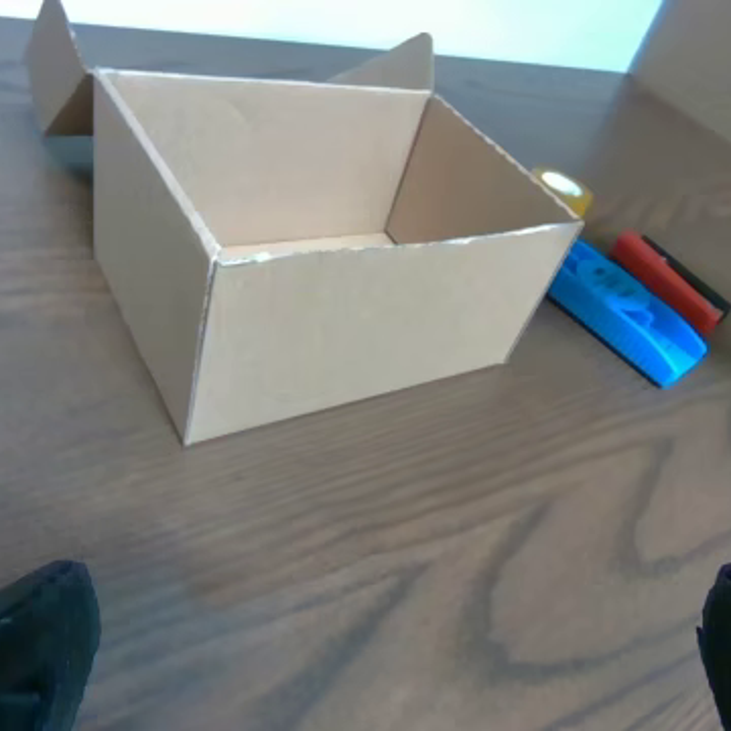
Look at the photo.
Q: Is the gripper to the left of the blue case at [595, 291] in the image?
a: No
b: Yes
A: b
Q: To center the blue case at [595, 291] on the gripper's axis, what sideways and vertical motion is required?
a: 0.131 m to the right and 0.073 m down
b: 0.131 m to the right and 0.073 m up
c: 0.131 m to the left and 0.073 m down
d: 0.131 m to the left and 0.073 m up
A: a
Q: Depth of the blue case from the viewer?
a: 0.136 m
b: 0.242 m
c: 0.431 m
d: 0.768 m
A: c
